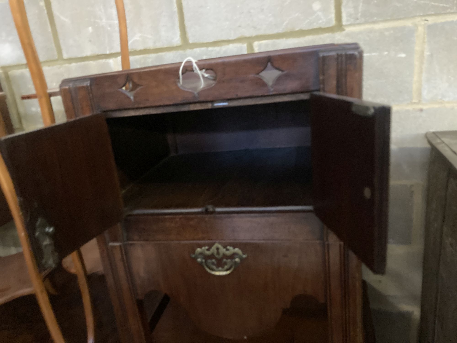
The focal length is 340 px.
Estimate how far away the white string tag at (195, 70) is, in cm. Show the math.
Endpoints: (188, 56), (200, 87)
Actual size ≈ 6.4 cm
Apparent size = sqrt((200 - 188)^2 + (87 - 56)^2) = 33 px
Depth = focal length * actual size / apparent size = 340 * 6.4 / 33 = 65.9 cm
